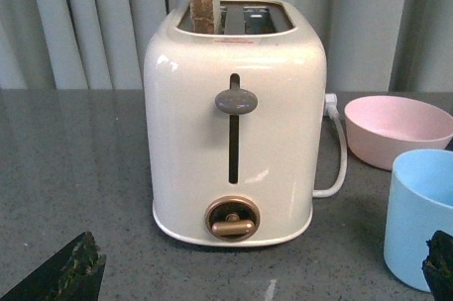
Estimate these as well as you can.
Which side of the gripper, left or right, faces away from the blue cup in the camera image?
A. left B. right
A
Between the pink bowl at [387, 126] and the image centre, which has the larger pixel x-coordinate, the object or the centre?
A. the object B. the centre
A
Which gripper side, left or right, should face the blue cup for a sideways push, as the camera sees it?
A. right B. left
A
